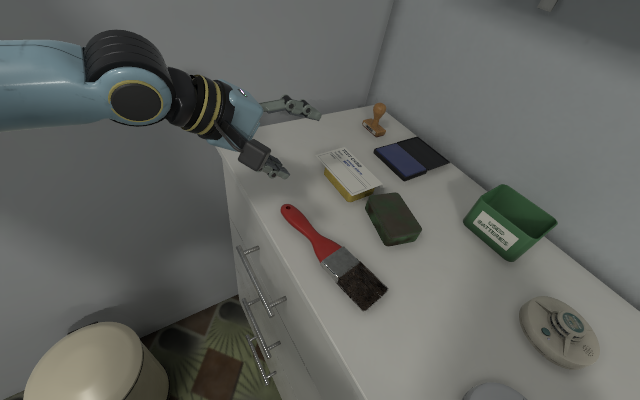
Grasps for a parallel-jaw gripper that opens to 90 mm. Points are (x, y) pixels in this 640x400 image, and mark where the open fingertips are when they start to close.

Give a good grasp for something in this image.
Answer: [[308, 261], [338, 240]]

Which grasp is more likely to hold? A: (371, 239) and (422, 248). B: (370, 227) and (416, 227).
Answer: B

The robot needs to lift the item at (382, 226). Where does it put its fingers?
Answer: [[371, 230], [421, 239]]

